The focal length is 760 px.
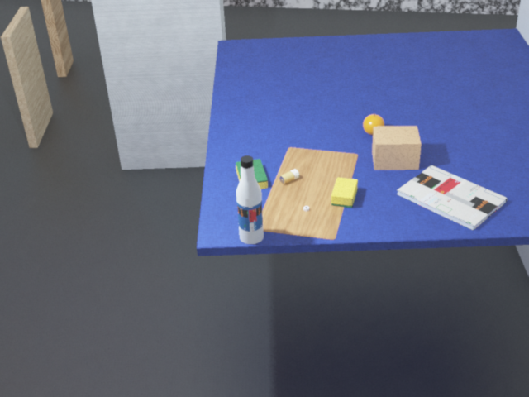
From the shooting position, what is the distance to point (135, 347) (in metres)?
2.602

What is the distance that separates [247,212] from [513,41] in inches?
57.29

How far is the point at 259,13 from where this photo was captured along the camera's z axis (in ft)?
16.166

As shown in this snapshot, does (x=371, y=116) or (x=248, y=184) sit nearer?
(x=248, y=184)

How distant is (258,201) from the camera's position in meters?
1.812

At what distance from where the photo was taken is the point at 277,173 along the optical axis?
2126 millimetres

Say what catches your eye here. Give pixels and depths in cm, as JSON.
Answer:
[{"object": "box", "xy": [396, 147], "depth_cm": 207.3}, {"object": "book", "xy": [452, 197], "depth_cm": 198.1}]

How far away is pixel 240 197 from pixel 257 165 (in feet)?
1.066

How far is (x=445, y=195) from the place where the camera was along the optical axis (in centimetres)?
198.8

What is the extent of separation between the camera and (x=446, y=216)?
6.337 feet

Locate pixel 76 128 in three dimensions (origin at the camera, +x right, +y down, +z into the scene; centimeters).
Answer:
(-94.5, -35.1, 382.3)

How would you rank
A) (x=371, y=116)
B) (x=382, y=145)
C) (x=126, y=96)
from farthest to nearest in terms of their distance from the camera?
(x=126, y=96)
(x=371, y=116)
(x=382, y=145)

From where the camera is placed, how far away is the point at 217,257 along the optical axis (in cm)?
297.0

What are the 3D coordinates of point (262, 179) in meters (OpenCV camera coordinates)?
(-0.006, -0.052, 2.055)

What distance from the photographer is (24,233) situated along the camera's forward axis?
3143mm

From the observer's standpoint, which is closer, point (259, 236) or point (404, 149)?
point (259, 236)

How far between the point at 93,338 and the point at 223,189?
2.974 feet

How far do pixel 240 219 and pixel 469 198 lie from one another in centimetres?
60.7
